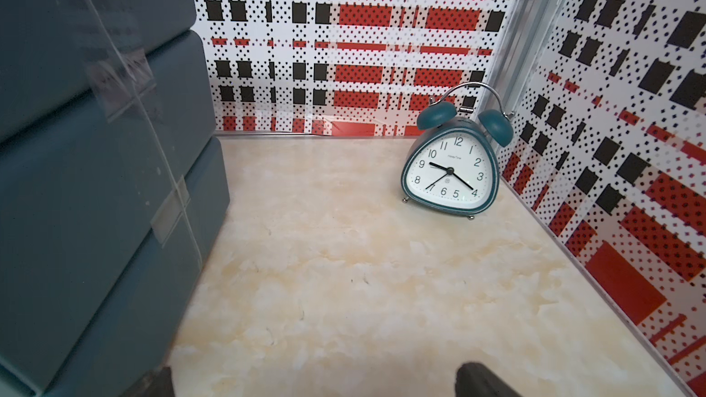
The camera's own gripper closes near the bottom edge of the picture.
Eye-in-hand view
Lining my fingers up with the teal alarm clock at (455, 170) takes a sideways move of 13 centimetres to the right.
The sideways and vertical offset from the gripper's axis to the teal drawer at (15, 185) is 9 centimetres to the left and 5 centimetres up.
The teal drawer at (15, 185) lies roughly 11 centimetres from the fingertips.
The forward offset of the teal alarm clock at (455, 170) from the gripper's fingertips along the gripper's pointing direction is 21 centimetres.
